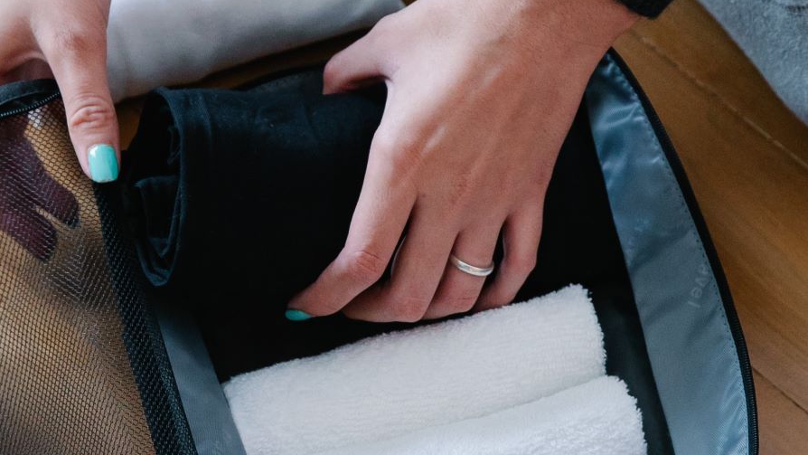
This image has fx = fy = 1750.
Work out how far the mesh pocket is from the camera's viewpoint. (Unit: m)

Approximately 0.75 m.

I'd like the distance from the camera to the rolled black garment at x=246, y=185. (Unit: m)

Approximately 0.74 m.

Is the spot at x=429, y=203 less than 1 m from the camera? Yes or no?

Yes.

